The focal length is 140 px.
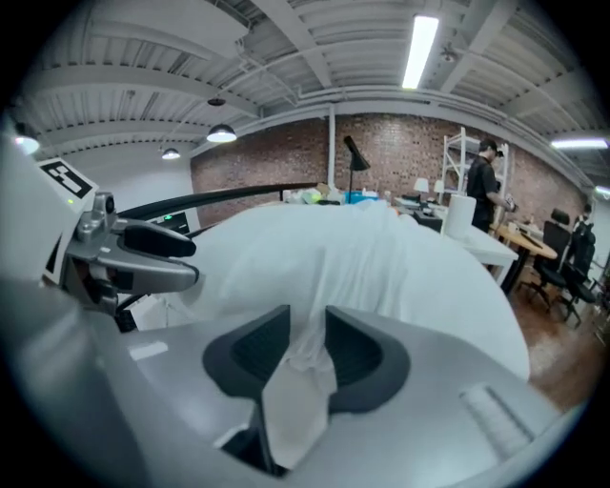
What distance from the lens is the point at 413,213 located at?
2.588ft

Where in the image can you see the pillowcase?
(308, 335)

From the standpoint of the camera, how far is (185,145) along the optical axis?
12.882 ft

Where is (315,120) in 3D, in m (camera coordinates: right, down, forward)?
(0.164, -2.408, 2.468)

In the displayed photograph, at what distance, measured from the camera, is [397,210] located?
2.908 feet

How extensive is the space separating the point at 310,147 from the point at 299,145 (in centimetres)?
25.1

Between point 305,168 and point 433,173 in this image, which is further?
point 305,168

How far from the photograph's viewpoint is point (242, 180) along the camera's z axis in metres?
3.68

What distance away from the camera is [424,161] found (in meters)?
1.95

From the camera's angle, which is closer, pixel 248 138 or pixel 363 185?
pixel 363 185

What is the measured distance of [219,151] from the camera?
368.7cm

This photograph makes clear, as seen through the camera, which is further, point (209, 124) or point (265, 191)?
point (209, 124)

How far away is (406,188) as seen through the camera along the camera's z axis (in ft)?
7.34

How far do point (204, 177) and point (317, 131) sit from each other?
4.34 metres

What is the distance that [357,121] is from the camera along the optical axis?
2172 mm

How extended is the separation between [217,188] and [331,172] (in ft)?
12.53

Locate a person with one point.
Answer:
(484, 181)

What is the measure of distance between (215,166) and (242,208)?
1814 millimetres

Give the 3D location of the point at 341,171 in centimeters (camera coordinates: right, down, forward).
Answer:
(68.1, -130.9, 263.4)
